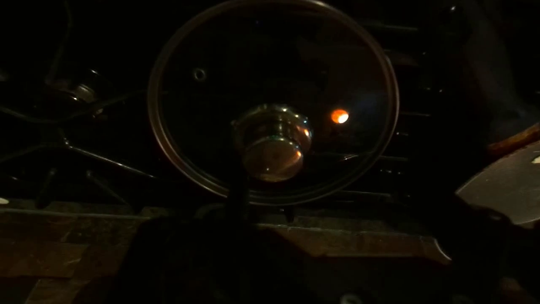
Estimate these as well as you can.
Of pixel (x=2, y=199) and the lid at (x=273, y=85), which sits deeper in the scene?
Pixel (x=2, y=199) sits farther back.

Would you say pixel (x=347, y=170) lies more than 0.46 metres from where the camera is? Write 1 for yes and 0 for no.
0

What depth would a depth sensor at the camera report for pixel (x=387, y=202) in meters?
Around 0.331 metres.

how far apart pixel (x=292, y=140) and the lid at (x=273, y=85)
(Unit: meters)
Around 0.047 metres.

